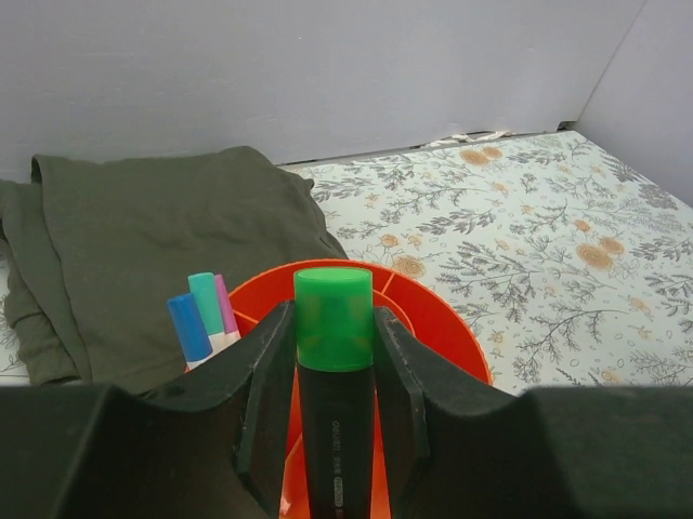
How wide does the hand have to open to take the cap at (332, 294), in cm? 2.3 centimeters.
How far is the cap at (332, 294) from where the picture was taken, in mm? 125 millimeters.
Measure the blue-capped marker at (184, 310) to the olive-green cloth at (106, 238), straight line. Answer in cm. 17.7 centimeters.
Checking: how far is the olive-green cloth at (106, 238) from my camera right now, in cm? 32.1 centimeters.
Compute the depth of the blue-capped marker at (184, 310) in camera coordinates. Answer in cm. 18.6 centimeters.
